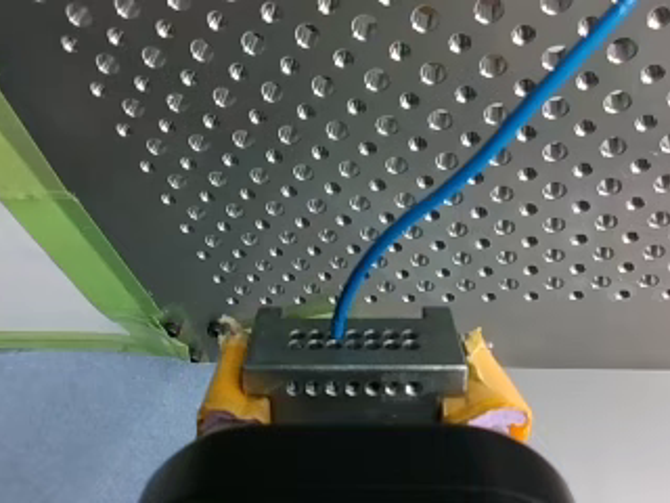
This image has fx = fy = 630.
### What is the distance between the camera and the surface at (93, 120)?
Close to 267 mm.

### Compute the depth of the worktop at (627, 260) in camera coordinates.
The worktop at (627, 260) sits about 279 mm away.

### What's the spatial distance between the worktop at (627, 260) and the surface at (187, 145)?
It comes to 198 mm.

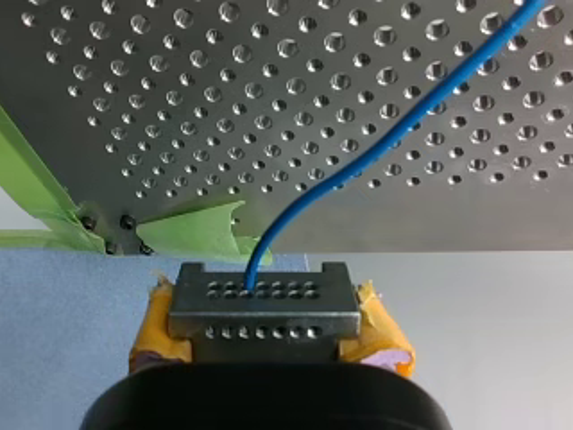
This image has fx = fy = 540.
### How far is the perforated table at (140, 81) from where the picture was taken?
It's roughly 258 mm from the lens.

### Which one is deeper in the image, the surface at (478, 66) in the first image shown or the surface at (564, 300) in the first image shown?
The surface at (564, 300) in the first image shown is further away.

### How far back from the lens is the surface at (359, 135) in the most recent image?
272 mm from the camera.

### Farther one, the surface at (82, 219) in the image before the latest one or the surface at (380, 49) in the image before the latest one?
The surface at (82, 219) in the image before the latest one is further away.

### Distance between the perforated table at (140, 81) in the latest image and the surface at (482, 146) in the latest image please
Roughly 168 mm.

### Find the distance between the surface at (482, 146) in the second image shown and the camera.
I'd estimate 270 mm.

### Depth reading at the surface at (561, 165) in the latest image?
Approximately 276 mm.

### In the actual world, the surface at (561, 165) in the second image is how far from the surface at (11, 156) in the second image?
It comes to 302 mm.

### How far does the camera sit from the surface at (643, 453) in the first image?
491 mm from the camera.

